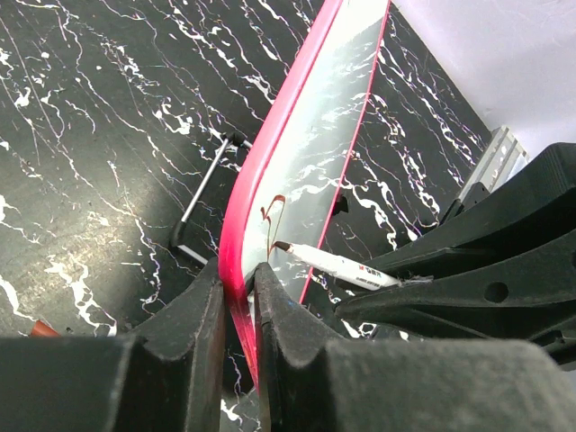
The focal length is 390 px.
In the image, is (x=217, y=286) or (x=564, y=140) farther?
(x=564, y=140)

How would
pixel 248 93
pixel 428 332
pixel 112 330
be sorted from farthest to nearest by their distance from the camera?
1. pixel 248 93
2. pixel 112 330
3. pixel 428 332

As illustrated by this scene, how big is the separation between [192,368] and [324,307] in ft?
1.243

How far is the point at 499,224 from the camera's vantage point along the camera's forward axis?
0.168 meters

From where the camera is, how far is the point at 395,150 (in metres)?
0.595

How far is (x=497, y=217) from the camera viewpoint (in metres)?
0.171

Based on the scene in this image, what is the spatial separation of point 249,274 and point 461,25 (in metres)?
0.764

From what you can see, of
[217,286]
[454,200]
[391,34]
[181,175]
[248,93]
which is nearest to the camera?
[217,286]

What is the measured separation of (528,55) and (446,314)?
0.688 metres

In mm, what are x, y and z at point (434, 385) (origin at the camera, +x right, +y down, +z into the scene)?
(12, 14, 33)

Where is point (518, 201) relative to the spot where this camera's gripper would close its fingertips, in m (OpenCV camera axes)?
(0.110, -0.025, 0.016)

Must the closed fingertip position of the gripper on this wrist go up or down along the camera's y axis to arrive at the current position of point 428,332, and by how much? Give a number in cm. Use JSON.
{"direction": "down", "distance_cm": 4.0}

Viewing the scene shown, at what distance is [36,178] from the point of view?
0.310 m

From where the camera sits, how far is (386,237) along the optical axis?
52.8 centimetres

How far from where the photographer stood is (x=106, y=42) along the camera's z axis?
15.15 inches

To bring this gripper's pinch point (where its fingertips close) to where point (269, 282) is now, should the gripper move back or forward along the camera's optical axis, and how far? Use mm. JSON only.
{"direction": "back", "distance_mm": 33}

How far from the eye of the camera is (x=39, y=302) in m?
0.285

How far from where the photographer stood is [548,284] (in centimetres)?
14.5

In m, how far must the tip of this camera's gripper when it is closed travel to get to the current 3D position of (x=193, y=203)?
0.252

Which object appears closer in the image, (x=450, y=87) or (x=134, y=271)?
(x=134, y=271)

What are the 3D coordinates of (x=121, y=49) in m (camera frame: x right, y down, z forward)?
(-0.176, -0.176, 0.392)

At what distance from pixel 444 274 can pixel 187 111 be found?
321 millimetres

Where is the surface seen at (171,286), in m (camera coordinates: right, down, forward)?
(-0.107, 0.065, 0.348)

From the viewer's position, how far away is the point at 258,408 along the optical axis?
1.180 ft

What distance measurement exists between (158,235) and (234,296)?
252mm

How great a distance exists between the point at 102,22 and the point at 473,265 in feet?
1.353

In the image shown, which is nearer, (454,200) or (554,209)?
(554,209)
